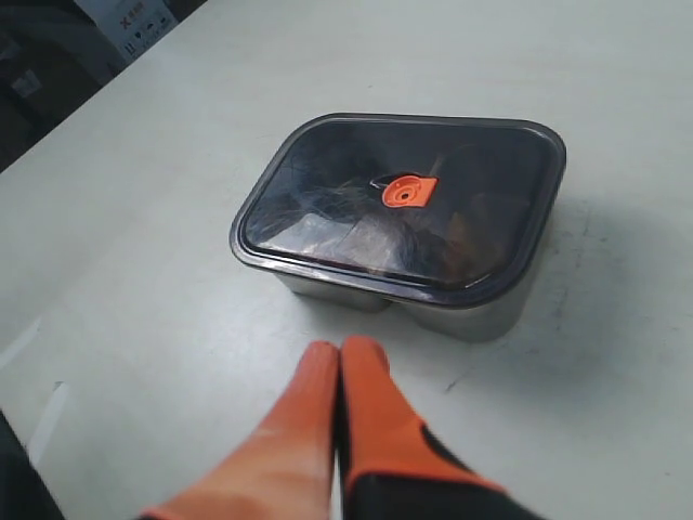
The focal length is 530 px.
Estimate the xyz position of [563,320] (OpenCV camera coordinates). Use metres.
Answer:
(0.136, 0.052, 0.334)

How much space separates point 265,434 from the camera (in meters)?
0.078

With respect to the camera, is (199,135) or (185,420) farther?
(199,135)

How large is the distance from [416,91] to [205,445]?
14.99 inches

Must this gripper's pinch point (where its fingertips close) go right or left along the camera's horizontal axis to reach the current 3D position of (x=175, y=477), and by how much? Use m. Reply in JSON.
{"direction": "left", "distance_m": 0.115}

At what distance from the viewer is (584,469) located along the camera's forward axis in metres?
0.279

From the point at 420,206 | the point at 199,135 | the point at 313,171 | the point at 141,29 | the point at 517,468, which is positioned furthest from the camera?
the point at 141,29

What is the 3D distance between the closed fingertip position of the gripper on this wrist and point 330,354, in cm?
1.7

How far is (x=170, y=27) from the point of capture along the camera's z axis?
5.339 feet

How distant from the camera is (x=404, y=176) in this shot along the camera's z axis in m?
0.374

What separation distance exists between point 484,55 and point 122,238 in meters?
0.421

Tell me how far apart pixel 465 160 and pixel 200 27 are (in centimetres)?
68.0

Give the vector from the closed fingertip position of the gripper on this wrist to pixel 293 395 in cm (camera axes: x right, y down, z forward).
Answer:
(-0.8, -0.5, -3.0)

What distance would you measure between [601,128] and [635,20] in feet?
0.473

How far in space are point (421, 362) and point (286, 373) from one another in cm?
10.1

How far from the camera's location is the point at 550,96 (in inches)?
18.31

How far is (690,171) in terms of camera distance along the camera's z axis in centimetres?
36.8

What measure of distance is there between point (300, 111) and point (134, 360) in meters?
0.316

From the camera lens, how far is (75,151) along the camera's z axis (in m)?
0.758

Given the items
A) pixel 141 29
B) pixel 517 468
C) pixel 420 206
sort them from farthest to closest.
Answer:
pixel 141 29, pixel 420 206, pixel 517 468

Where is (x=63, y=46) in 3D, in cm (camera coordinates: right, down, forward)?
(-88.2, -59.8, 168.7)

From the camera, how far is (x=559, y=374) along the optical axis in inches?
12.40

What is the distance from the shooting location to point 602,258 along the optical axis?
0.351 metres

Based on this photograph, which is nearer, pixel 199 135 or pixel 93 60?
pixel 199 135

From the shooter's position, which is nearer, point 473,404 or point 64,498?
point 473,404

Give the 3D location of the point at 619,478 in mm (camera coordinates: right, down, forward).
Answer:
(138, 121, 271)

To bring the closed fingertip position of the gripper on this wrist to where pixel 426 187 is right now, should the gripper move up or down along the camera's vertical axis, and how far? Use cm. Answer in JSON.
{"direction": "up", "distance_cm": 6.5}
